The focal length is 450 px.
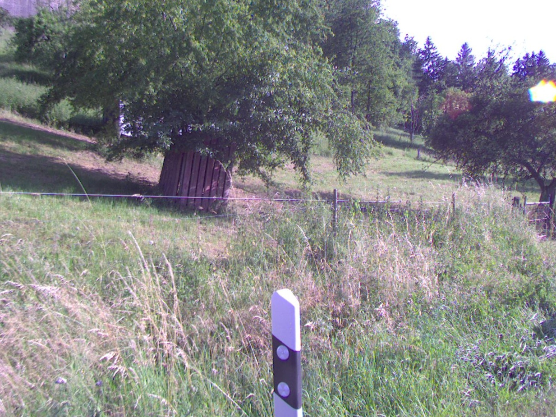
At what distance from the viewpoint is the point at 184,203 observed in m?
10.4

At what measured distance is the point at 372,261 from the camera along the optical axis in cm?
578

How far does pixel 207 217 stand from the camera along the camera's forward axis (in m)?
9.97

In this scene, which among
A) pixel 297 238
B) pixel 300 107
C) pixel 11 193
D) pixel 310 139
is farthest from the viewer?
pixel 310 139

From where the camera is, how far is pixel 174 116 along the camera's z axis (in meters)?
8.93

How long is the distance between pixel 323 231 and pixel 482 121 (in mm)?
16362

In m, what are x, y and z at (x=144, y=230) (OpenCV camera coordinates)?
(-2.17, 0.34, 7.15)

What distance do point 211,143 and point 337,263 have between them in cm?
538

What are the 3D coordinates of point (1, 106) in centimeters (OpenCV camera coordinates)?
(-1449, -514, 2228)

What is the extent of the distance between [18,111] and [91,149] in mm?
11609

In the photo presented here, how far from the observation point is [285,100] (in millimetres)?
10997

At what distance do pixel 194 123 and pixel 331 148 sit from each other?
3258mm

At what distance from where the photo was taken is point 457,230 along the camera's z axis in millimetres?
9006

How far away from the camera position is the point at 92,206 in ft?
26.7

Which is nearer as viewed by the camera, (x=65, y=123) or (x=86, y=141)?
(x=86, y=141)

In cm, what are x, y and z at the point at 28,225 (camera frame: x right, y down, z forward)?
(-336, 22, 581)

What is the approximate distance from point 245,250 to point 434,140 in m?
18.1

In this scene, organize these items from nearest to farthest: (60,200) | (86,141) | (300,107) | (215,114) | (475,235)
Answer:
(60,200) < (475,235) < (215,114) < (300,107) < (86,141)

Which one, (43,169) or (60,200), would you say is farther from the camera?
(43,169)

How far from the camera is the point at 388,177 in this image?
30267mm

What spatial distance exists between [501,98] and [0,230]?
20.6 m

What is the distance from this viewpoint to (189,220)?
8644 millimetres

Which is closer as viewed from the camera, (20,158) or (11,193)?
(11,193)
